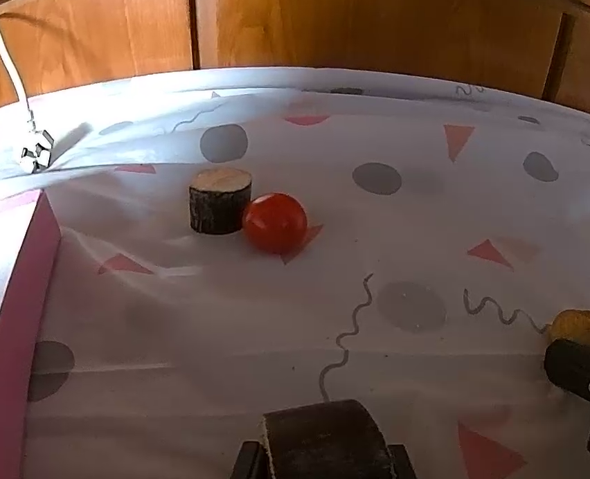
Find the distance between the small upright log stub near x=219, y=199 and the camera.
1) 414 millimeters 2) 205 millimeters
2
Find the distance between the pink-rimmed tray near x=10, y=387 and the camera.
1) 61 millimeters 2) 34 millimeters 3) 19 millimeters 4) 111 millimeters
4
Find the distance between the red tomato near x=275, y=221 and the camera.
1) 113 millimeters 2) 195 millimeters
2
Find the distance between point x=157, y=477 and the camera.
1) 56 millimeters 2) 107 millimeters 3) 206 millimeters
2
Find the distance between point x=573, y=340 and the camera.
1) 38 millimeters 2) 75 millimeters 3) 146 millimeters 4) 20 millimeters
3
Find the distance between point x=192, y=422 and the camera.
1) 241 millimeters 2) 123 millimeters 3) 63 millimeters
2
